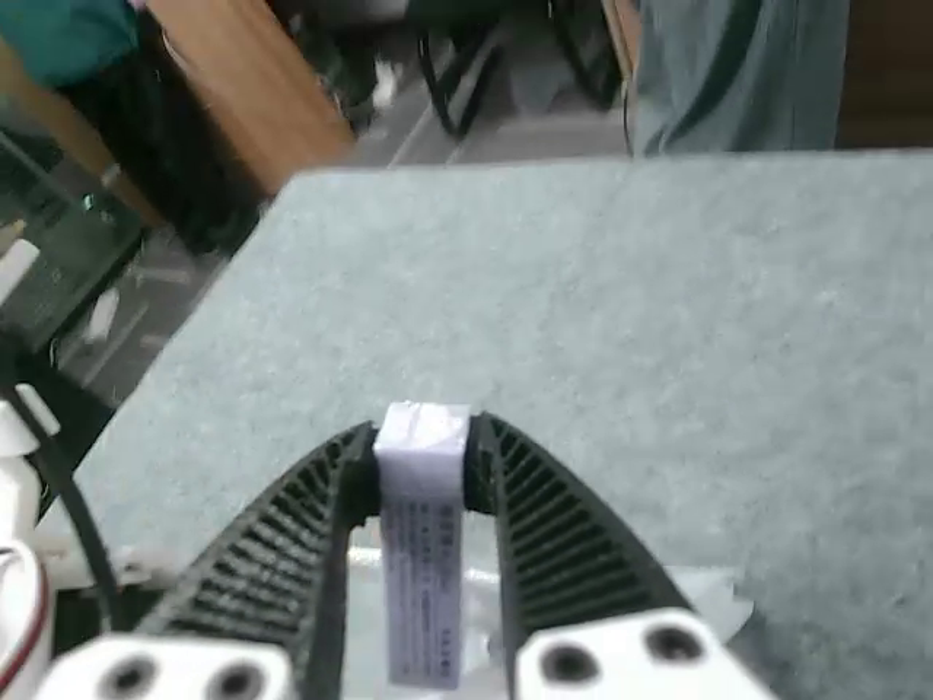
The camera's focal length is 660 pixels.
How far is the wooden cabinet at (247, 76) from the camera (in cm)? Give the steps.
True size ≈ 28.4 cm
Edge pixels: (205, 104), (295, 45)
Apparent size = √((295 - 205)² + (104 - 45)²) = 108 px
Depth = focal length · true size / apparent size = 660 · 28.4 / 108 = 173.6 cm
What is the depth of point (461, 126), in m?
1.714
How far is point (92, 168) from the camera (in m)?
1.922
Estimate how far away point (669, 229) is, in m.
0.441
